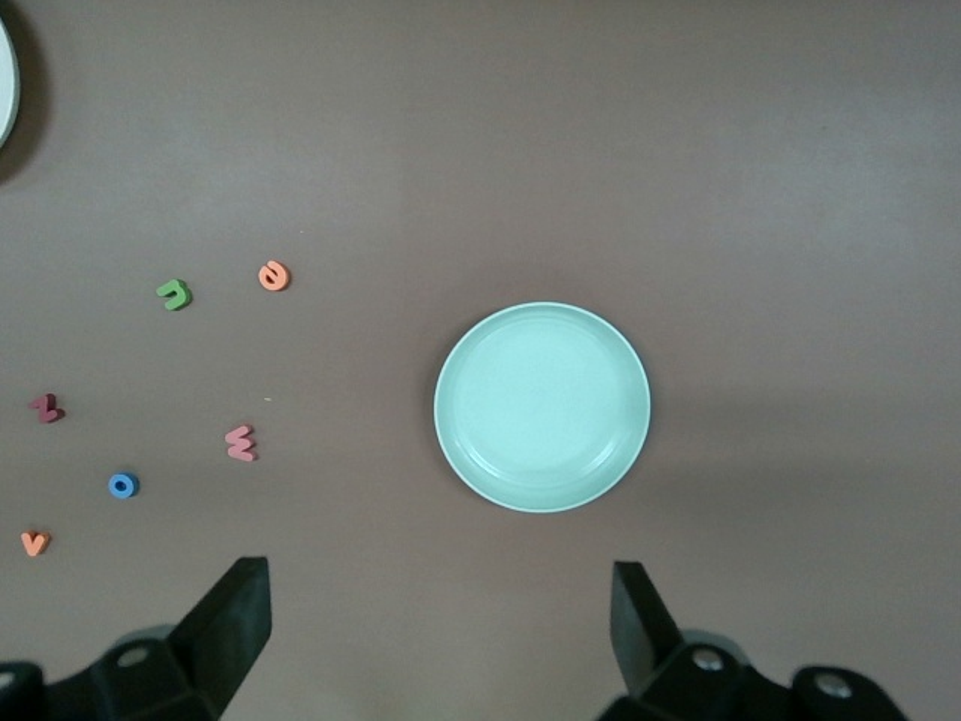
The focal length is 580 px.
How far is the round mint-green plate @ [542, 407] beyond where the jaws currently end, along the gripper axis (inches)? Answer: The round mint-green plate @ [542, 407]: 15.3 in.
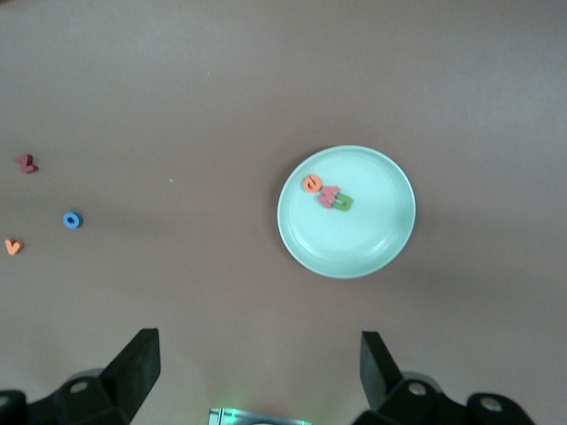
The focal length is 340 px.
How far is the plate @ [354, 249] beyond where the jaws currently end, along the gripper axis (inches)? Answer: The plate @ [354, 249]: 14.3 in.
